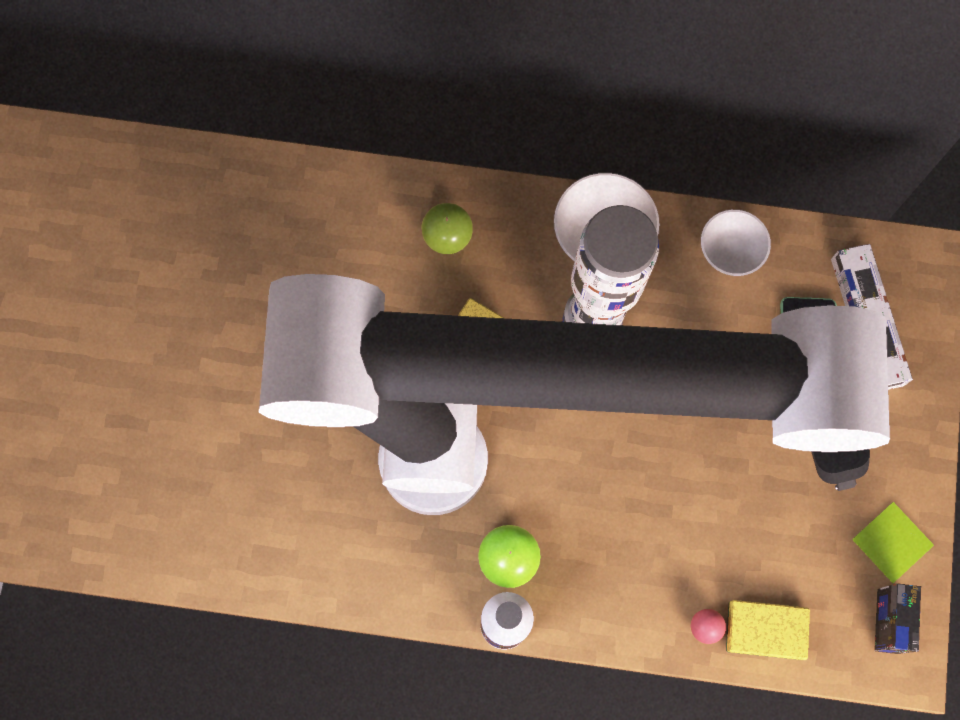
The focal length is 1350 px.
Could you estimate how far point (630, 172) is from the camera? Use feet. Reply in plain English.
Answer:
The distance from the camera to point (630, 172) is 7.4 ft.
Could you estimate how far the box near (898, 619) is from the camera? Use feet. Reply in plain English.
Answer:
The distance from the camera to the box near (898, 619) is 5.3 ft.
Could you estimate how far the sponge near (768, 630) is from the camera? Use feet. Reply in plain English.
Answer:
The distance from the camera to the sponge near (768, 630) is 5.5 ft.
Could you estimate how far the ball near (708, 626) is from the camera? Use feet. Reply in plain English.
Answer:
The distance from the camera to the ball near (708, 626) is 5.4 ft.
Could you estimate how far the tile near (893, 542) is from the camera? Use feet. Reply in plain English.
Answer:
The distance from the camera to the tile near (893, 542) is 5.6 ft.
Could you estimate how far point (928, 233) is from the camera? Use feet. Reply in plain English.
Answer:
The distance from the camera to point (928, 233) is 6.0 ft.
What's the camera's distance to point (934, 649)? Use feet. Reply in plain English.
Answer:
In this image, the depth of point (934, 649) is roughly 5.5 ft.
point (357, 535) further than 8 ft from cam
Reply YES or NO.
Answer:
NO
